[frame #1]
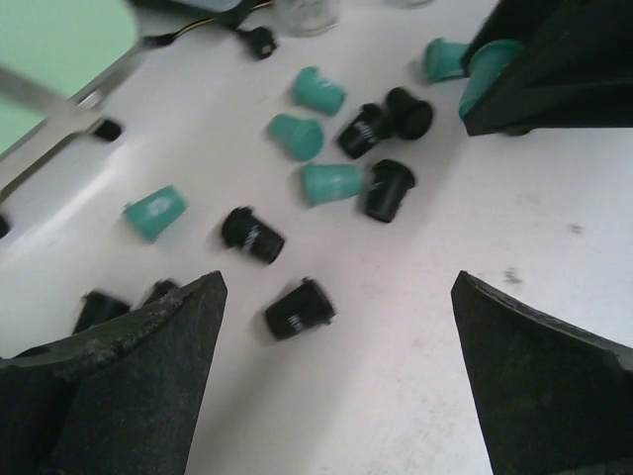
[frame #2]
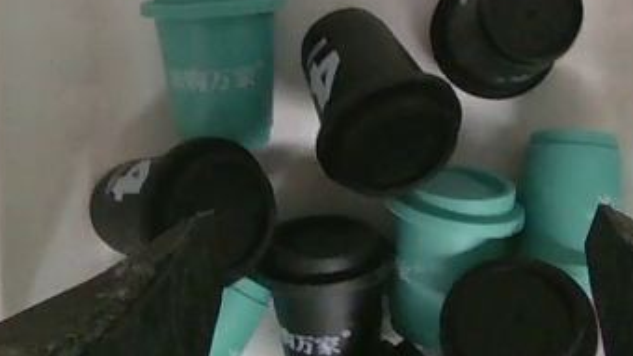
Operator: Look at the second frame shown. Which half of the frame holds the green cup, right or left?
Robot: left
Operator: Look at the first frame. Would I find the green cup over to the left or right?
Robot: left
